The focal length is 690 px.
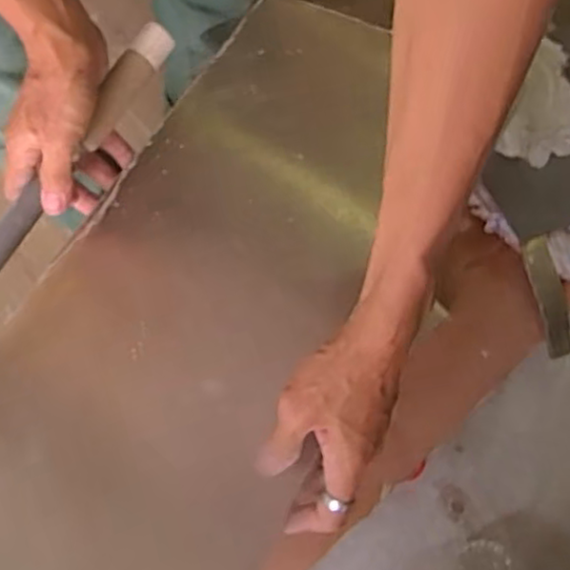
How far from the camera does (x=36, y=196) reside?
50.2 cm

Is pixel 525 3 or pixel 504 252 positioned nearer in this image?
pixel 525 3

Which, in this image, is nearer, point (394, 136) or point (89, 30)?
point (394, 136)

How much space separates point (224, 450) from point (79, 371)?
0.12 metres

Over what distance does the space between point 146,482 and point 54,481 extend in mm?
59

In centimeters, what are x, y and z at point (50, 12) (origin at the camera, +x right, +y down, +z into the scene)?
(-14.6, -16.9, 42.9)

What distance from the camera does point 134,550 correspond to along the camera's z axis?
433 millimetres

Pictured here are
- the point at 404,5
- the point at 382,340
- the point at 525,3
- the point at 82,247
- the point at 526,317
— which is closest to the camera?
the point at 525,3

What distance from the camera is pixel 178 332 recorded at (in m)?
0.49

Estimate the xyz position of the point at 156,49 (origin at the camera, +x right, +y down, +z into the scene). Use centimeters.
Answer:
(-9.4, -17.3, 50.6)

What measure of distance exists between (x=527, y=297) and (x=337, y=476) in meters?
0.32

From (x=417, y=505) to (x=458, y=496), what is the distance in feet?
0.13

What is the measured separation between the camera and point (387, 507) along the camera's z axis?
2.155 feet

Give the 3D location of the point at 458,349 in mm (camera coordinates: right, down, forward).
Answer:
(163, 60, 644)

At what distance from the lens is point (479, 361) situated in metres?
0.64

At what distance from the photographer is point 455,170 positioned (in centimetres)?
32.4

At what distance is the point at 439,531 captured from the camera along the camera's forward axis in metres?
0.65

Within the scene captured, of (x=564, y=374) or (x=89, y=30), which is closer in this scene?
(x=89, y=30)

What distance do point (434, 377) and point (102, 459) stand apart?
318mm

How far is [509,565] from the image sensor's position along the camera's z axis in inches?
24.95

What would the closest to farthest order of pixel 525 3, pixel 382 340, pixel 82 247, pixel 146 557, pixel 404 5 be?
1. pixel 525 3
2. pixel 404 5
3. pixel 382 340
4. pixel 146 557
5. pixel 82 247

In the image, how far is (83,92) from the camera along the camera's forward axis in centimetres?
45.4
